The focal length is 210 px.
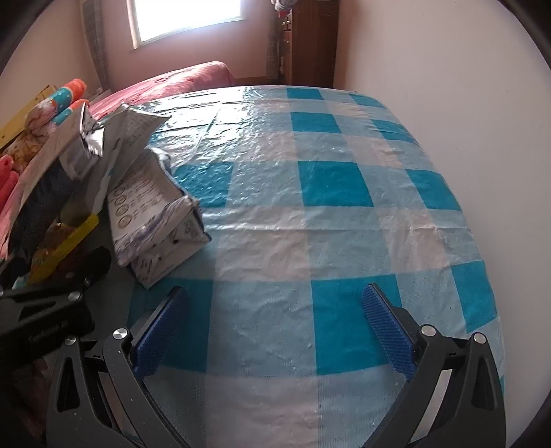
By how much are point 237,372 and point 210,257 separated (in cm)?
7.1

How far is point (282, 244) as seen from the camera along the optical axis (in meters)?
0.13

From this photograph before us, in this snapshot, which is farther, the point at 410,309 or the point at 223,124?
the point at 223,124

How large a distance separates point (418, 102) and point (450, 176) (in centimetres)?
26.2

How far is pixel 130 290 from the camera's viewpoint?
0.11 metres

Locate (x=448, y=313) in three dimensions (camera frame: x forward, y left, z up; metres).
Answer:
(0.100, -0.116, -0.057)

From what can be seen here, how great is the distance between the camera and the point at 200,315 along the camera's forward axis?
0.11 meters

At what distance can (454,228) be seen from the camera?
141 millimetres

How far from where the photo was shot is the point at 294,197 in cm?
15.7

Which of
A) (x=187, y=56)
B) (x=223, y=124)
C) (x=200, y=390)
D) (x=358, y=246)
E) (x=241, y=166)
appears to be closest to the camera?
(x=200, y=390)

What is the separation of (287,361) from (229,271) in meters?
0.06

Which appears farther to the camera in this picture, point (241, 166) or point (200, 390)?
point (241, 166)

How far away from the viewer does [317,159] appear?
0.18 m

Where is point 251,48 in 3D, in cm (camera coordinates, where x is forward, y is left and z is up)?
(174.4, 28.9, 202.5)

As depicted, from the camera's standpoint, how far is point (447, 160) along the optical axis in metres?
0.39

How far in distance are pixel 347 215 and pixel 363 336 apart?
84mm

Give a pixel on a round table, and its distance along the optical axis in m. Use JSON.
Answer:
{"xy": [344, 213], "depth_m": 0.148}

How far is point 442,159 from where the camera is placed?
0.41 metres
